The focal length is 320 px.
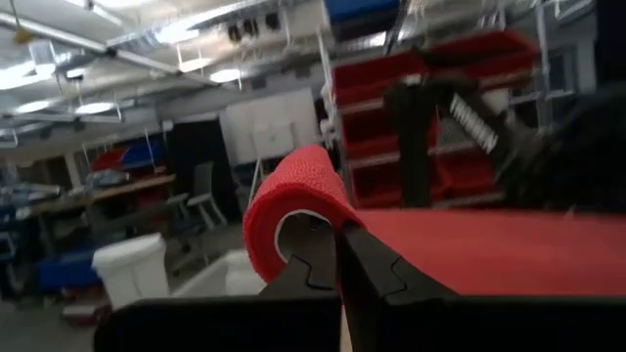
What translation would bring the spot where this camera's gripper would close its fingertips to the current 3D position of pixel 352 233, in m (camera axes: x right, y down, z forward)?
(0.001, -0.003, -0.019)

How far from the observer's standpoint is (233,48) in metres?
4.580

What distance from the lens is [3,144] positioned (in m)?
4.811

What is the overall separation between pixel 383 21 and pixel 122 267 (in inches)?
91.96

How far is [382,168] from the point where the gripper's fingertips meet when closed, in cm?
189.8

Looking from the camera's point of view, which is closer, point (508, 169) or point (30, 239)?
point (508, 169)

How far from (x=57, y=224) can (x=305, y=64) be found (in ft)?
12.497

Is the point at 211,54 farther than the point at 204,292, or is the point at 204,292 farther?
the point at 211,54

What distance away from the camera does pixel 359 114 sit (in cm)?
190.4

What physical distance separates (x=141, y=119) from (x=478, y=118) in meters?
5.947

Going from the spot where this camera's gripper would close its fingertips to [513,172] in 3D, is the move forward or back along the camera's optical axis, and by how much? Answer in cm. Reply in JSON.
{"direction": "forward", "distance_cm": 26.8}

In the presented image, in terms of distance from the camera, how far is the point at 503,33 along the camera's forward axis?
1.878m

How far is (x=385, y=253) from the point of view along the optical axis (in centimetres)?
7.7

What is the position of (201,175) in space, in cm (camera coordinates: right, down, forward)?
(-125.5, -3.5, 347.8)

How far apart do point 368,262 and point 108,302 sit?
3180mm

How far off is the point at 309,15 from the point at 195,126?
2162mm

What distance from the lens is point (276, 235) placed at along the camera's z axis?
101mm

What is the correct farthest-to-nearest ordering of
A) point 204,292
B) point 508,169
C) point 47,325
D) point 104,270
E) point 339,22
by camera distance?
point 47,325
point 104,270
point 339,22
point 204,292
point 508,169

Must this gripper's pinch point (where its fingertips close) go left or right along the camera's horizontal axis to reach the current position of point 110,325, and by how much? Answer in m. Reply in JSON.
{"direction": "left", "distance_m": 0.033}

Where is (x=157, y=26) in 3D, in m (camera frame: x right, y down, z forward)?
(-1.884, -1.822, 3.758)

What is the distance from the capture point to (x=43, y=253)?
2955mm

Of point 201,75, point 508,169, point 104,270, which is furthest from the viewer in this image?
point 201,75

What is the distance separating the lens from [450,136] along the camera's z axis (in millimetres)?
1962

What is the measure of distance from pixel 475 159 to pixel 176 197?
10.219 feet

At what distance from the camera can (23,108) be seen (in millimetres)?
4648

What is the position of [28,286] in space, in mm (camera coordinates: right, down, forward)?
(-2735, 1026, 2992)

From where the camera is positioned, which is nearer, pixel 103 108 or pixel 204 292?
pixel 204 292
